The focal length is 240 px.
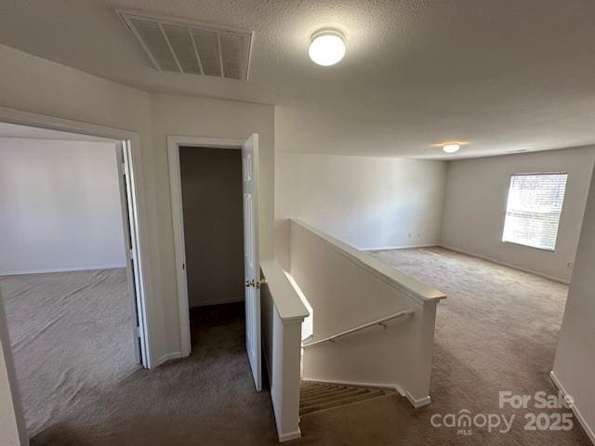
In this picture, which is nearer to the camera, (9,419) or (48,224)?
(9,419)

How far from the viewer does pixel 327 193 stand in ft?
20.1

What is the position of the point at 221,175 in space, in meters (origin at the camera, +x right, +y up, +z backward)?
(-1.07, 0.68, -3.44)

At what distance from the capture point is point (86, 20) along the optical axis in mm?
1104

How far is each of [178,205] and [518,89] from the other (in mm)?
2932

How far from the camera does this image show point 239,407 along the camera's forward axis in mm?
1830

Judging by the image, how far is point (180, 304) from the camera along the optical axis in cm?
231

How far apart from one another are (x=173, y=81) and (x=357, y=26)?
136 cm

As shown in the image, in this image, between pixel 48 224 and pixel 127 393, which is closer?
pixel 127 393

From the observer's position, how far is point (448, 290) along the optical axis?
411 cm

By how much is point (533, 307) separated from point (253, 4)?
195 inches

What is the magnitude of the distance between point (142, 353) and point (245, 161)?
1974 millimetres

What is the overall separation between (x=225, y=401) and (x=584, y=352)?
8.83 ft

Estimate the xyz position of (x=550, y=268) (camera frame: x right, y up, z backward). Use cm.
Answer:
(490, -89, -470)

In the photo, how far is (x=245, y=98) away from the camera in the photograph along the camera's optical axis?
2100 millimetres

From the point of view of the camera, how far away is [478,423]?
1.73m

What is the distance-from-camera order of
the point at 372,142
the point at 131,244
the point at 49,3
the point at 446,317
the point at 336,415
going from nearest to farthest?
the point at 49,3, the point at 336,415, the point at 131,244, the point at 446,317, the point at 372,142

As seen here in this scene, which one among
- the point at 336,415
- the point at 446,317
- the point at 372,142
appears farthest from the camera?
the point at 372,142

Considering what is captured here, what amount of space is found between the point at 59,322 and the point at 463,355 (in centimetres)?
454

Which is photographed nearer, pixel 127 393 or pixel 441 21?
pixel 441 21

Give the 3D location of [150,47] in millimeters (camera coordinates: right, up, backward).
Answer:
(-786, 935, -1296)

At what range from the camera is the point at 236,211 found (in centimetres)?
359

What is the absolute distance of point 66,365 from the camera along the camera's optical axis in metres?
2.22
